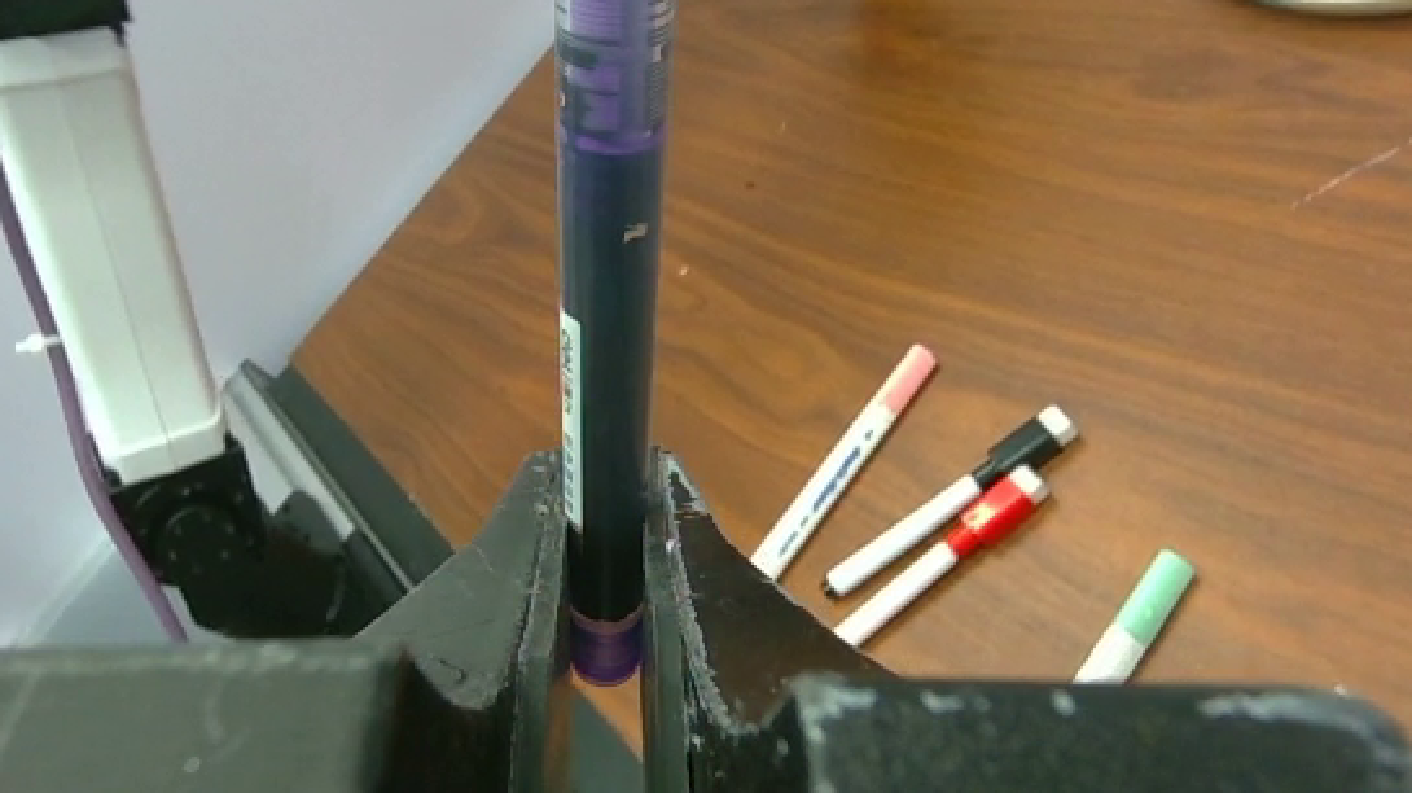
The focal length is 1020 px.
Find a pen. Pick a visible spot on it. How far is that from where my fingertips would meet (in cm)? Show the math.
Where the fingertips would meet: pixel (607, 475), depth ≈ 14.9 cm
Pen: pixel (1047, 434), depth ≈ 36.9 cm
Ahead = object depth − fingertip depth = 36.9 − 14.9 = 22.0 cm
Right of the fingertips ≈ 15.8 cm
Down from the fingertips ≈ 1.2 cm
Total distance = √(ahead² + right² + down²) = √(22.0² + 15.8² + 1.2²) = 27.1 cm
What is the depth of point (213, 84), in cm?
70.9
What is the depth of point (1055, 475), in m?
0.372
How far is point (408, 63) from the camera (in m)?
0.778
